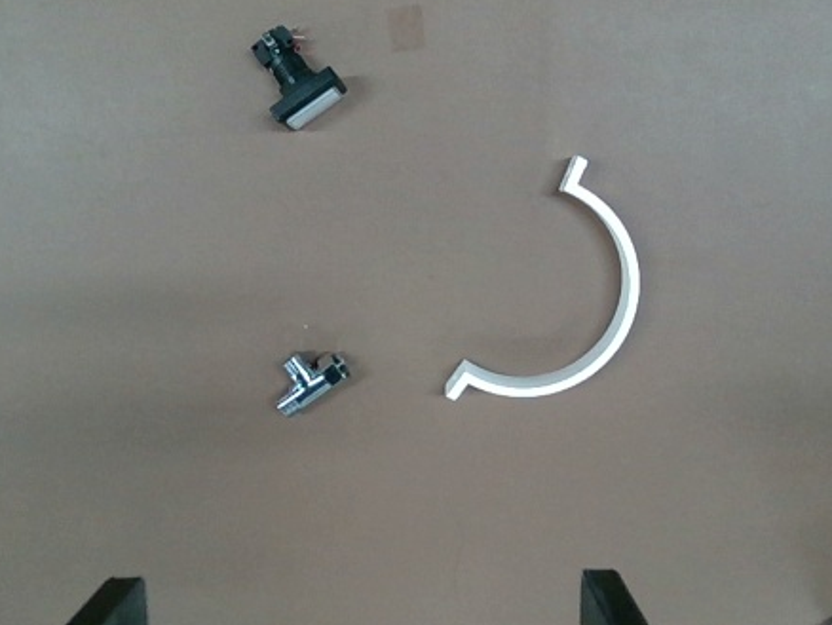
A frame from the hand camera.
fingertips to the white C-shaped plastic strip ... 38.0 cm
